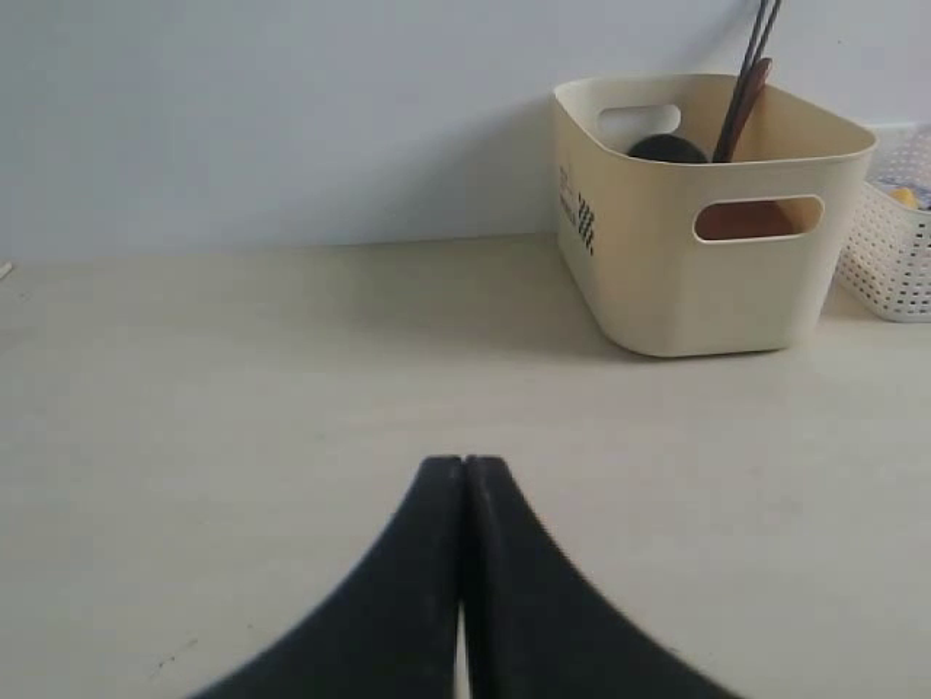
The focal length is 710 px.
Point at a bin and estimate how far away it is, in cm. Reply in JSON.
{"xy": [700, 293], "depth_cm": 46.5}
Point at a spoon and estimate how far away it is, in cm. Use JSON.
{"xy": [745, 102], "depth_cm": 59.1}
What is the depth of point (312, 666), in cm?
6.2
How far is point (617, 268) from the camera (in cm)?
48.6
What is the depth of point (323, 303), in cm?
59.2
